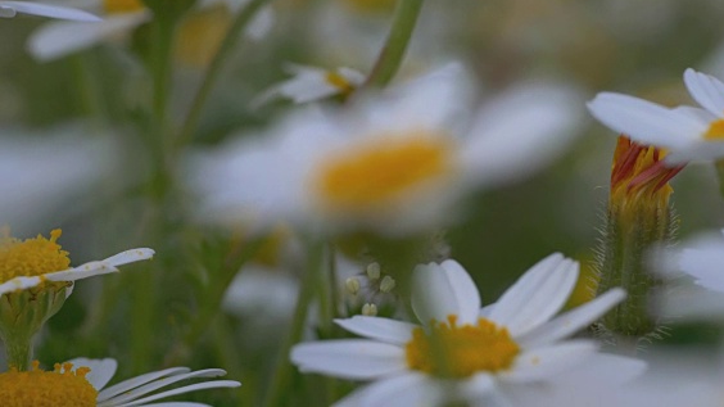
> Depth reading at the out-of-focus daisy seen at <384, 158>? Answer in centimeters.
Approx. 12.9 cm.
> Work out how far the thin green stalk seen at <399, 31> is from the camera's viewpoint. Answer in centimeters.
Approx. 18.6 cm.
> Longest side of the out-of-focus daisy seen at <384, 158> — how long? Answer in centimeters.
Approx. 2.4 cm.
